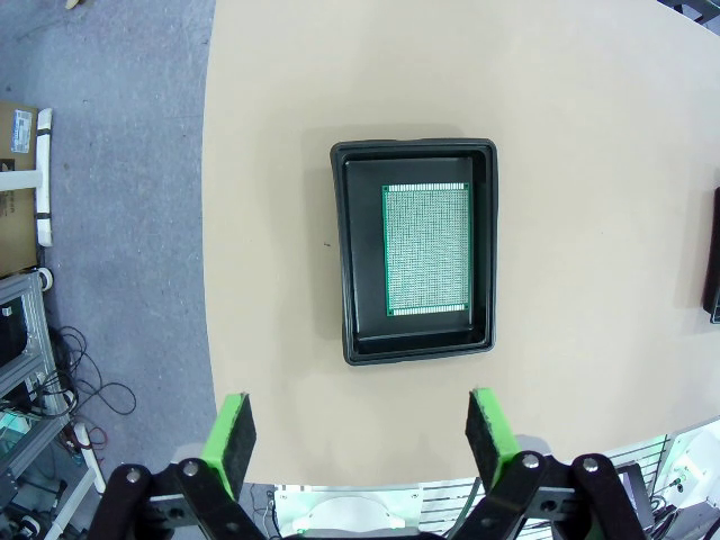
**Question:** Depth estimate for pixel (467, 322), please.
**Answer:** 37.9 centimetres.

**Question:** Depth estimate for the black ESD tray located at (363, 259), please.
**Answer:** 35.8 centimetres.

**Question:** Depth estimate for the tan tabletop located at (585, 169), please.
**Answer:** 35.6 centimetres.

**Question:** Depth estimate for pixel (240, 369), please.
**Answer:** 37.6 centimetres.

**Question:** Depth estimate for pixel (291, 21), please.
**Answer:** 30.5 centimetres.

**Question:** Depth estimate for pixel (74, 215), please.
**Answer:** 112.3 centimetres.

